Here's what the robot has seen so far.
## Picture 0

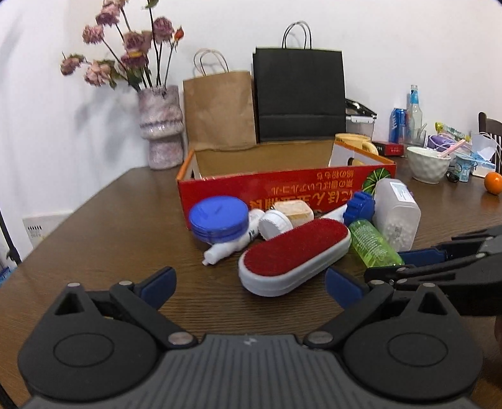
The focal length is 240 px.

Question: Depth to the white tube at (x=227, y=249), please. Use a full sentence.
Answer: Seen from the camera, the white tube at (x=227, y=249) lies at a depth of 9.4 inches.

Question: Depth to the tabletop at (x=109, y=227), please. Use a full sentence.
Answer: The distance from the camera to the tabletop at (x=109, y=227) is 13.3 inches.

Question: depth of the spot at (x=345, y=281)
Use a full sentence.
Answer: The camera is separated from the spot at (x=345, y=281) by 4.3 inches.

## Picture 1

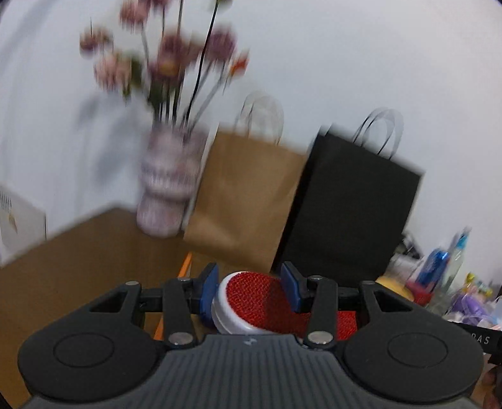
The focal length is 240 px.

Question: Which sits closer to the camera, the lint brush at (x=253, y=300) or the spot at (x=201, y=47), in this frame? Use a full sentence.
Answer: In the comparison between the lint brush at (x=253, y=300) and the spot at (x=201, y=47), the closer to the camera is the lint brush at (x=253, y=300).

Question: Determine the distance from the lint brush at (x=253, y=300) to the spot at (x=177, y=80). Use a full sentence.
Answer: Measured in 3D, the distance from the lint brush at (x=253, y=300) to the spot at (x=177, y=80) is 14.5 inches.

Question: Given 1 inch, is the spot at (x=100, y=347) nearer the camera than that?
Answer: no

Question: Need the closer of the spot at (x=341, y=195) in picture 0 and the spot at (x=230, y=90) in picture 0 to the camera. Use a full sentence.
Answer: Between the spot at (x=341, y=195) in picture 0 and the spot at (x=230, y=90) in picture 0, the lens is nearest to the spot at (x=341, y=195) in picture 0.

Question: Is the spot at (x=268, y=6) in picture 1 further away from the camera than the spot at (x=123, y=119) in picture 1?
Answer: no

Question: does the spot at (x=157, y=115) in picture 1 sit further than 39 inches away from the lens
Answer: no

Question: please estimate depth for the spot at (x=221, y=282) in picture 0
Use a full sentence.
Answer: As far as I can tell, the spot at (x=221, y=282) in picture 0 is 8.6 inches from the camera.

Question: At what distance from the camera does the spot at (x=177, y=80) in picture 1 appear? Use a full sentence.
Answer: The estimated depth of the spot at (x=177, y=80) in picture 1 from the camera is 13.8 inches.

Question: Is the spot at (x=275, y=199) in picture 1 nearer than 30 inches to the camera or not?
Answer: yes

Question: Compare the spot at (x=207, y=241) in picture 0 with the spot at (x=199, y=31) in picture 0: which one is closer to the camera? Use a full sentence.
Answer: When the spot at (x=207, y=241) in picture 0 and the spot at (x=199, y=31) in picture 0 are compared by distance to the camera, the closer is the spot at (x=207, y=241) in picture 0.

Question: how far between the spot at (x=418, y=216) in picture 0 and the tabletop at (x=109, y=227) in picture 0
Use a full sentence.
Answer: The direct distance between the spot at (x=418, y=216) in picture 0 and the tabletop at (x=109, y=227) in picture 0 works out to 16.9 inches.

